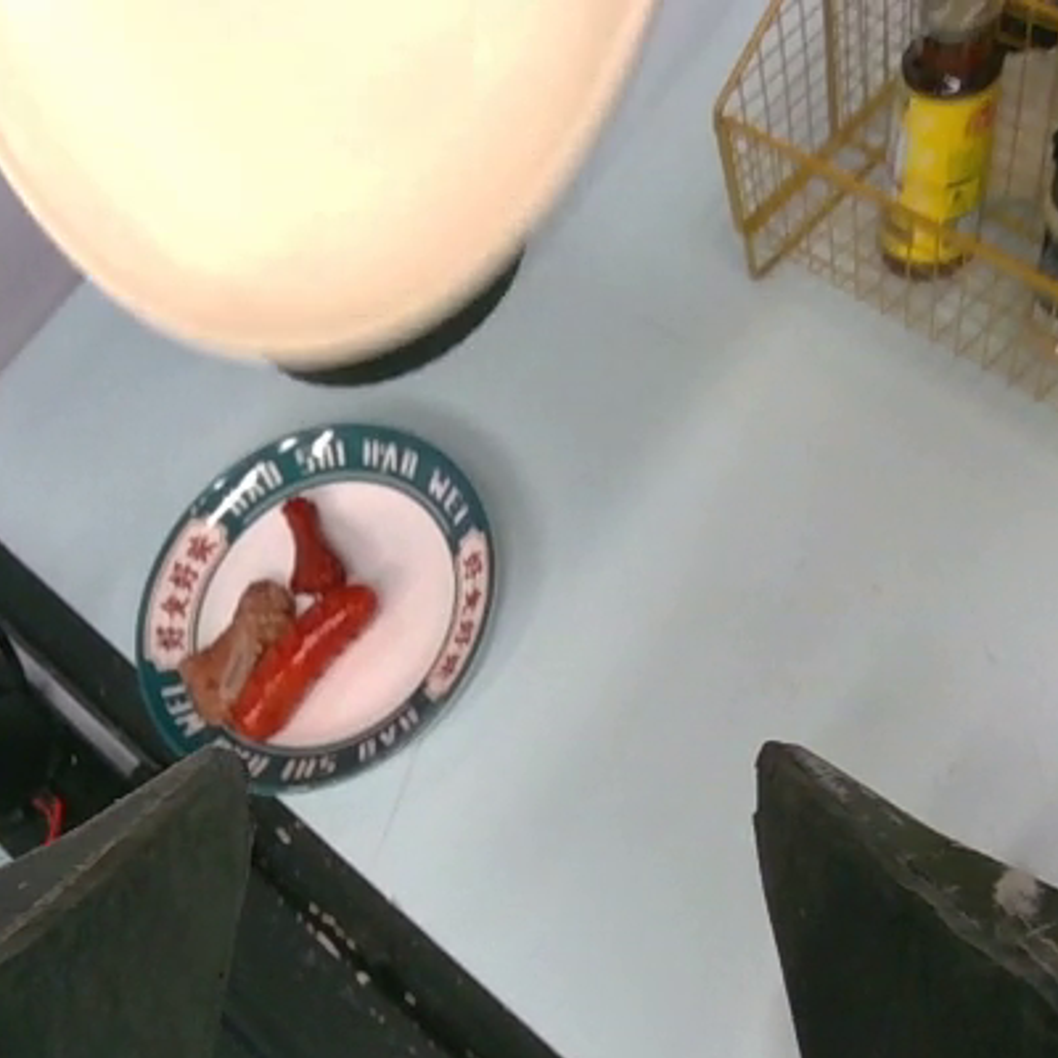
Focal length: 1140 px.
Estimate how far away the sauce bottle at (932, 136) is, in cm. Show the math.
True size ≈ 3.6 cm
Edge pixels: (898, 132), (990, 145)
Size in pixels = sqrt((990 - 898)^2 + (145 - 132)^2) = 93 px
Distance = focal length * true size / size in pixels = 1140 * 3.6 / 93 = 44.1 cm
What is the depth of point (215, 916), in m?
0.132
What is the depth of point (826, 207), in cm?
57.5
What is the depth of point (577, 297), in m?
0.613
